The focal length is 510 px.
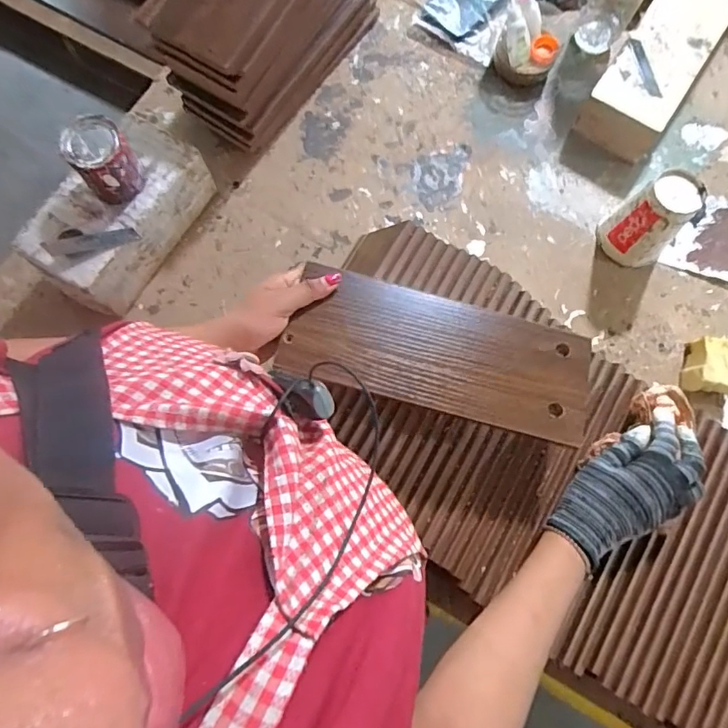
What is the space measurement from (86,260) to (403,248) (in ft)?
1.21

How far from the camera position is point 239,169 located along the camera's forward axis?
28.81 inches

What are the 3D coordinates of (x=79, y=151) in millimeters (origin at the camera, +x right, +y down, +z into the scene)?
(-310, -232, 554)

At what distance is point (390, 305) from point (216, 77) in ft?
1.18

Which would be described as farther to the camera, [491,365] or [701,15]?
[701,15]

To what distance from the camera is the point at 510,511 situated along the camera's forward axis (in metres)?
0.53

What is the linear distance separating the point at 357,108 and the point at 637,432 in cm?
59.4

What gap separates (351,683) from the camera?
20.7 centimetres

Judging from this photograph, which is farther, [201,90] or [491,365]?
[201,90]

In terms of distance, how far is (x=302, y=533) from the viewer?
253 millimetres

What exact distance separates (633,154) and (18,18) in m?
2.29

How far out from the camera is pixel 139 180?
1.955ft

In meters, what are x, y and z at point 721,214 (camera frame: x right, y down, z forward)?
(0.526, -0.221, 0.748)

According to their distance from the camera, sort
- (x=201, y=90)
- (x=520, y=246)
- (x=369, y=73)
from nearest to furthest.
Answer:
(x=201, y=90)
(x=520, y=246)
(x=369, y=73)

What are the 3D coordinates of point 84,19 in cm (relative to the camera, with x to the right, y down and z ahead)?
(-99.8, -123.0, 181.4)

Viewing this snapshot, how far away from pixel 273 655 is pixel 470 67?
0.86m

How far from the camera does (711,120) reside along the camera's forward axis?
78.8cm

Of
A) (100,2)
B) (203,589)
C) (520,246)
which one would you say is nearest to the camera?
(203,589)

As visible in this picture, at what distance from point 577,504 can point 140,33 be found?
6.623 feet

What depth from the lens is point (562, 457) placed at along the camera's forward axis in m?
0.54

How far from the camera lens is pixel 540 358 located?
0.50 meters

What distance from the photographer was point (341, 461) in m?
0.31

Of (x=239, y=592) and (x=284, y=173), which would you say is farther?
(x=284, y=173)
